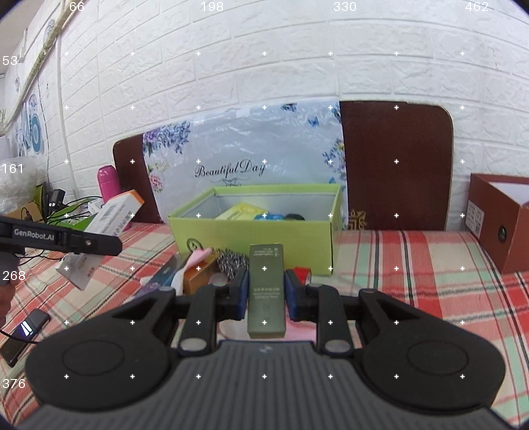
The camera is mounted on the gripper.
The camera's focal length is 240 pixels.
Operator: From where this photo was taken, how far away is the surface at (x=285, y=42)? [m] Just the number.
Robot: 0.394
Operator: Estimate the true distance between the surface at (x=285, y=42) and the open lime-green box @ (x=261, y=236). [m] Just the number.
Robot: 0.371
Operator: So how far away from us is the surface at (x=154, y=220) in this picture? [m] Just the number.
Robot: 0.664
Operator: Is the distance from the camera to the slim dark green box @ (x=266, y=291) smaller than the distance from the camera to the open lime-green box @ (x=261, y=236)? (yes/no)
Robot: Yes
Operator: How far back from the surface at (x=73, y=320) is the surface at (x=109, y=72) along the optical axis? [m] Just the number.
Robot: 0.262
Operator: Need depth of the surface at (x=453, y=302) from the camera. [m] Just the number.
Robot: 0.235
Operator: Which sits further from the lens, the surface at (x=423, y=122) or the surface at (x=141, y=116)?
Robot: surface at (x=141, y=116)
